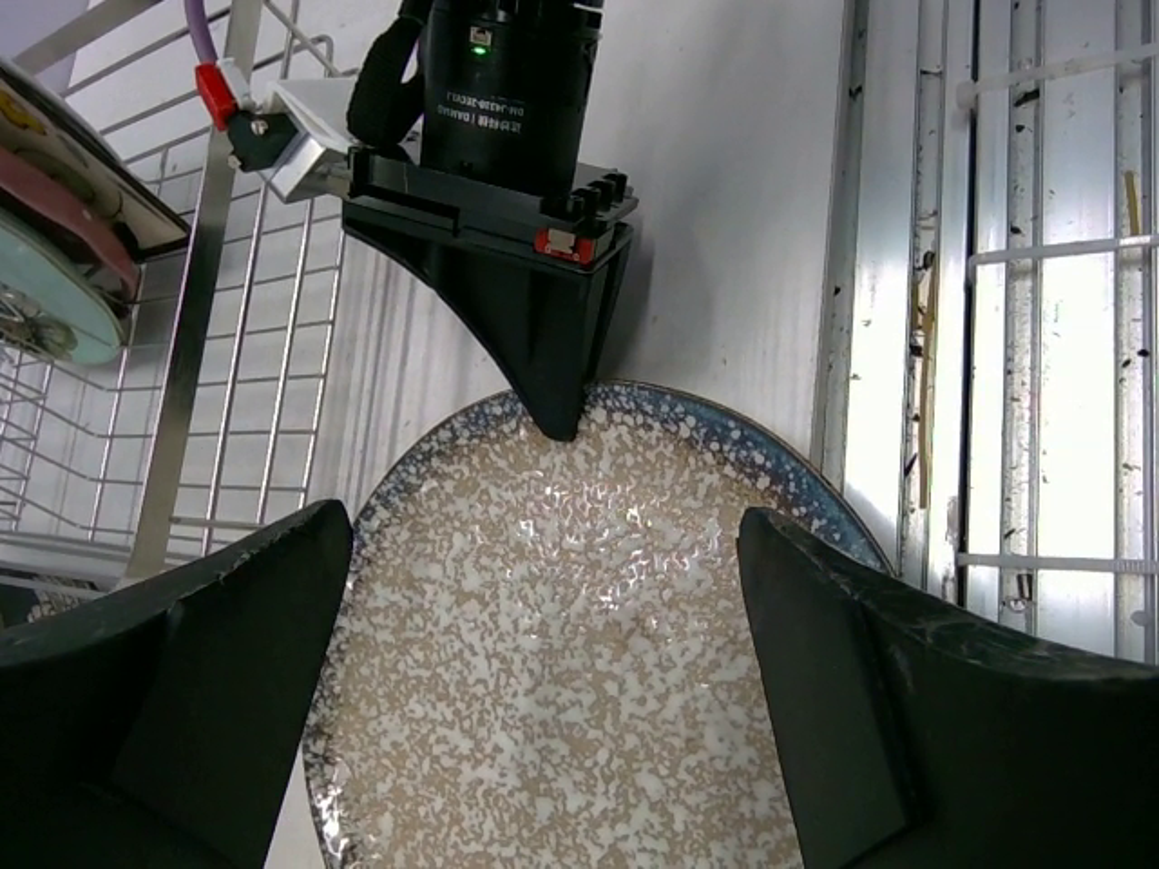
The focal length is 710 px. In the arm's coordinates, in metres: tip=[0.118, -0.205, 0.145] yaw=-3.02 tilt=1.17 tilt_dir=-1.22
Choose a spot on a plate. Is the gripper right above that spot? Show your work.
Plate: at (540, 697)
Spot straight below the gripper: (725, 557)
Error right in the picture ≈ -0.080 m
Error up in the picture ≈ -0.054 m
Picture right, in the arm's axes = (cos(yaw), sin(yaw)) = (cos(-3.02), sin(-3.02)) = (-0.993, -0.121)
Picture up, in the arm's axes = (-sin(yaw), cos(yaw)) = (0.121, -0.993)
Move = error right × picture right + error up × picture up = -0.080 × (-0.993, -0.121) + (-0.054) × (0.121, -0.993) = (0.073, 0.063) m
Target = tip + move = (0.118, -0.205) + (0.073, 0.063) = (0.191, -0.142) m
Distance to move = √(0.073² + 0.063²) = 0.096 m
Lined up (within 0.02 m)? 0.096 ≥ 0.02, so no
